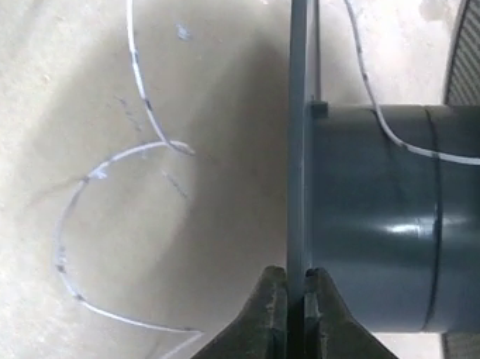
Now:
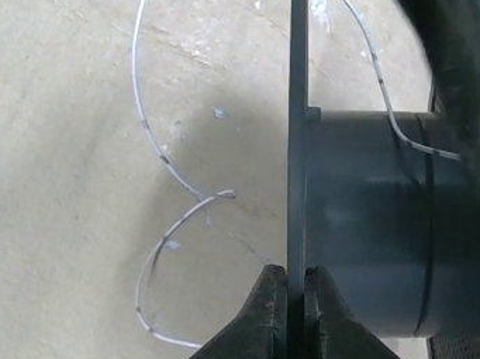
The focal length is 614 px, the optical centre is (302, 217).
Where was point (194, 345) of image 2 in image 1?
[102, 288]
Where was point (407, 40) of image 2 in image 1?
[395, 0]
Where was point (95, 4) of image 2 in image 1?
out of view
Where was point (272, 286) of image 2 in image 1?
on the gripper
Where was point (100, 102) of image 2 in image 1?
out of view
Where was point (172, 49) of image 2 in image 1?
out of view
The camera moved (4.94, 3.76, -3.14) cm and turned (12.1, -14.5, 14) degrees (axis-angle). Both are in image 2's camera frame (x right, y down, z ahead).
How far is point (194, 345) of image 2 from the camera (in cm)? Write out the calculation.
Match in image 1: (102, 288)
Lens distortion: small
With the camera's turn undone = (102, 288) rotated by (-12.1, 14.5, -14) degrees = (296, 447)
Parallax in x = 296 - 194 = 102 px
Pixels from centre = 296 - 302 = -6 px
Depth = (focal length * move right - pixels from centre * move ahead) / parallax = (614 * 4.94 - (-6) * (-3.14)) / 102 = (3033.16 - 18.84) / 102 = 3014.32 / 102 = 29.6 cm
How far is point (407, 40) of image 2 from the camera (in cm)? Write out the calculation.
Match in image 1: (395, 0)
Lens distortion: small
With the camera's turn undone = (395, 0) rotated by (-12.1, 14.5, -14) degrees = (511, 94)
Parallax in x = 511 - 407 = 104 px
Pixels from centre = 511 - 302 = 209 px
Depth = (focal length * move right - pixels from centre * move ahead) / parallax = (614 * 4.94 - 209 * (-3.14)) / 104 = (3033.16 - (-656.26)) / 104 = 3689.42 / 104 = 35.5 cm
